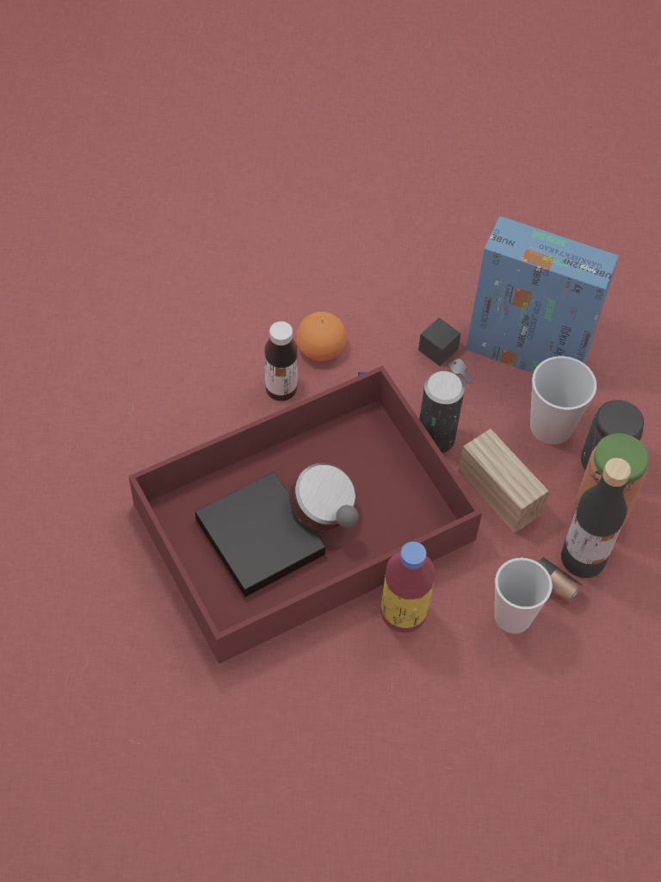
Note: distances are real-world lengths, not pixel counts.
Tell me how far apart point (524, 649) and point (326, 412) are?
0.42m

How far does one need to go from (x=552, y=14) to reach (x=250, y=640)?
127.0 cm

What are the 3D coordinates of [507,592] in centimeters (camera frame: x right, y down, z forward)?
(22.7, 19.4, 184.3)

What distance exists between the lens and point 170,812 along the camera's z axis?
1705mm

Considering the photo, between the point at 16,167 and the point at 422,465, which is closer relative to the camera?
the point at 422,465

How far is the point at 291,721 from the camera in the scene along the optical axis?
5.803ft

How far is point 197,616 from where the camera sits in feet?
5.93

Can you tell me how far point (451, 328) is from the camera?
2041mm

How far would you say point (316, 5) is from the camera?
2444 mm

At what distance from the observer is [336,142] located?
227.9 centimetres

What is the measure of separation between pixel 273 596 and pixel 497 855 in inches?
16.85

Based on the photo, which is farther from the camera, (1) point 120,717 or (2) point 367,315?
(2) point 367,315

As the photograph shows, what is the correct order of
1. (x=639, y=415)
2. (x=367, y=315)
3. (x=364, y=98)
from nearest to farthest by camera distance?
(x=639, y=415)
(x=367, y=315)
(x=364, y=98)

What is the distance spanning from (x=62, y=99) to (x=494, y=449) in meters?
0.95

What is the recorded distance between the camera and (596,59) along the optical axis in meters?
2.39

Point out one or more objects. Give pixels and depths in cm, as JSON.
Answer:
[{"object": "key", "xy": [459, 369], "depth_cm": 205.1}]

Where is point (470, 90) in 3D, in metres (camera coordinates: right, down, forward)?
(0.229, -0.575, 2.348)

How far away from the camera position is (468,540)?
6.223 ft
